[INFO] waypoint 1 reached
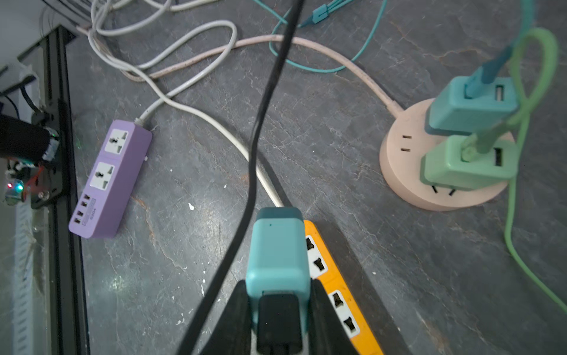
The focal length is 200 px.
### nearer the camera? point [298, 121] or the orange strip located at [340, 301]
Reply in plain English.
Comparing point [298, 121] and the orange strip located at [340, 301], the smaller distance from the camera belongs to the orange strip located at [340, 301].

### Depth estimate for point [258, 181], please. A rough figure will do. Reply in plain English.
Point [258, 181] appears at a camera distance of 10 inches.

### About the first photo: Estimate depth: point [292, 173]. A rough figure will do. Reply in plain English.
The estimated depth of point [292, 173] from the camera is 10 inches.

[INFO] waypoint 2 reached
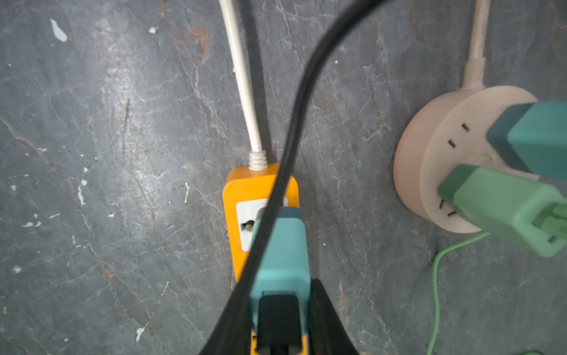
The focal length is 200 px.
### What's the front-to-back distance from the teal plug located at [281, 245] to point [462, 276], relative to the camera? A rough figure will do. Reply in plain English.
Seen from the camera, point [462, 276] lies further off than the teal plug located at [281, 245] by about 5 inches.

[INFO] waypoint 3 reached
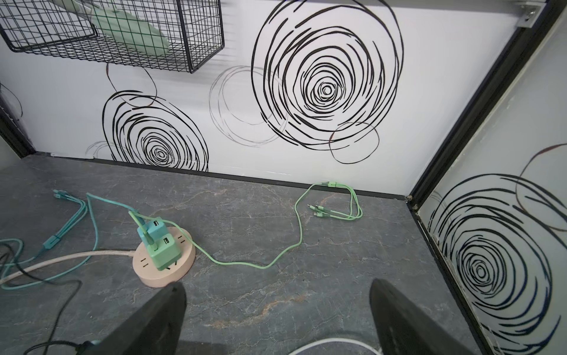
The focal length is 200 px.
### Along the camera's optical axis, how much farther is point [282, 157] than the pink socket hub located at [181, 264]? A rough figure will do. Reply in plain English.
Behind the pink socket hub located at [181, 264], at a greater camera distance, sits point [282, 157], by 8 inches.

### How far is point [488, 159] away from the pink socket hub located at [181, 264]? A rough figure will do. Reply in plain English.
From point [488, 159] to the pink socket hub located at [181, 264] it is 24 inches.

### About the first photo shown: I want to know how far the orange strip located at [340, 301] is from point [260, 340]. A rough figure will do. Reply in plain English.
The estimated distance from point [260, 340] to the orange strip located at [340, 301] is 5 inches.

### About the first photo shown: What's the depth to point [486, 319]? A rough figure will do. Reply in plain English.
The distance between the camera and point [486, 319] comes out to 7 inches.

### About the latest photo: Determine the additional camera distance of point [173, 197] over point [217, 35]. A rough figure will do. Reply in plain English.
Point [173, 197] sits deeper in the scene than point [217, 35], by 5 inches.

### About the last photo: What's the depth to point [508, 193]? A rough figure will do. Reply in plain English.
The z-distance from the camera to point [508, 193] is 14 inches.

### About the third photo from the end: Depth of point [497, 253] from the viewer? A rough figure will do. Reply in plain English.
Point [497, 253] has a depth from the camera of 7 inches.

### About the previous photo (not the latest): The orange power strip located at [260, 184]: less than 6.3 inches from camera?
yes

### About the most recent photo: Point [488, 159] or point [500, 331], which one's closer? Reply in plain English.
Of point [500, 331] and point [488, 159], the one in front from the camera's view is point [500, 331].

